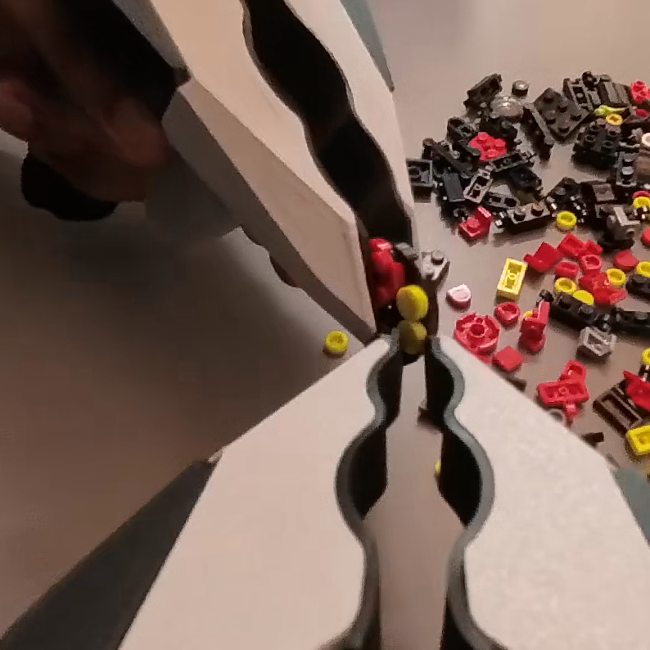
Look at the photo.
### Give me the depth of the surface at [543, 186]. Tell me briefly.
The surface at [543, 186] is at a depth of 27.8 cm.

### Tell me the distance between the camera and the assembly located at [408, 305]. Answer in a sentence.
The assembly located at [408, 305] has a depth from the camera of 15.1 cm.

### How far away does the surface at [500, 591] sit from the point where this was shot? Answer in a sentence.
Relative to the camera, the surface at [500, 591] sits at a depth of 7.0 cm.

